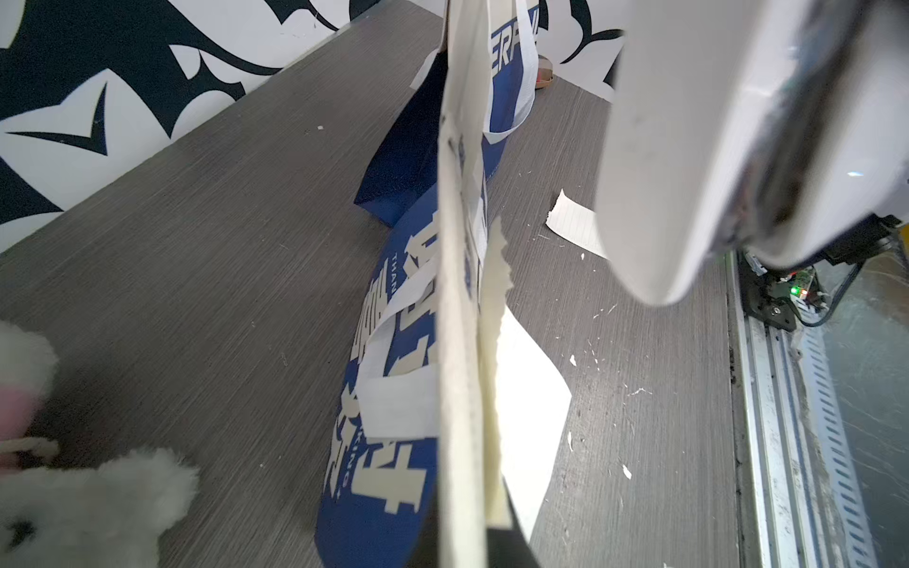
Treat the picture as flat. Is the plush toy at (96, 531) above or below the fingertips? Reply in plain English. The plush toy at (96, 531) appears below the fingertips in the picture.
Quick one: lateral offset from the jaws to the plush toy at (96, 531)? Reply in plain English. The arm's lateral step to align the jaws with the plush toy at (96, 531) is 20.1 cm to the left.
